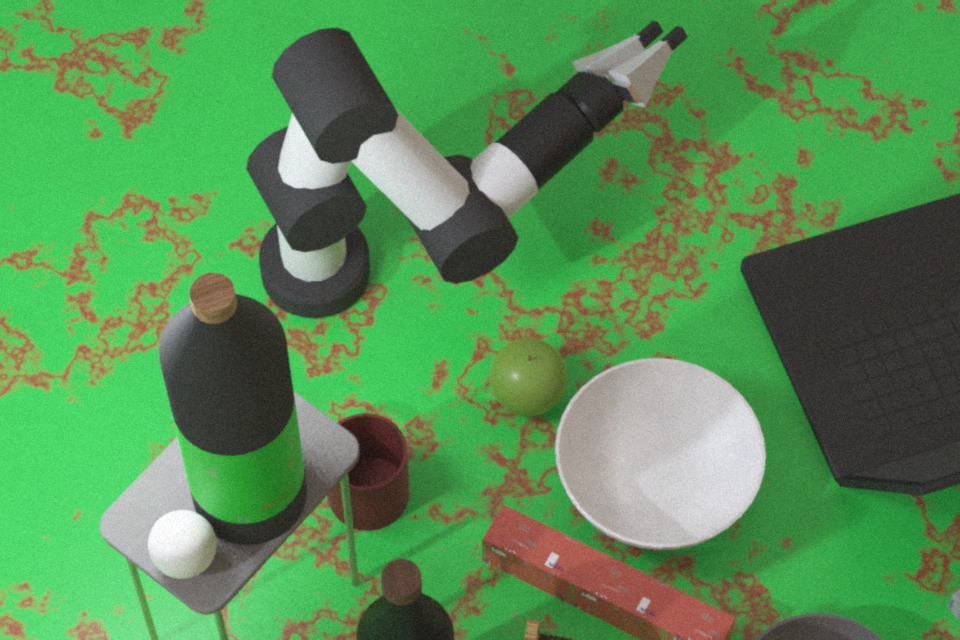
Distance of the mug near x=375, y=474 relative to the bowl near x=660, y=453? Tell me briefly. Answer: Around 25 centimeters.
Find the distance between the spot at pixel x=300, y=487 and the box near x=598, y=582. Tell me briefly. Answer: Around 34 centimeters.
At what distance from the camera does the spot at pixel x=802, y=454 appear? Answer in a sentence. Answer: That's 219 centimeters.
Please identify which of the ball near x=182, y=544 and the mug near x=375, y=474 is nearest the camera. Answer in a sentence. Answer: That would be the ball.
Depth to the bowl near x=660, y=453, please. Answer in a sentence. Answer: It's about 219 centimeters away.
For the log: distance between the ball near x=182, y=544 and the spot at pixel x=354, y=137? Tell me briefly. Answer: Roughly 41 centimeters in a straight line.
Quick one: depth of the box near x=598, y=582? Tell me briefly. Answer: 208 centimeters or so.
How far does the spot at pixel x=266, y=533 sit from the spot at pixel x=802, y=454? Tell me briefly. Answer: ~56 centimeters
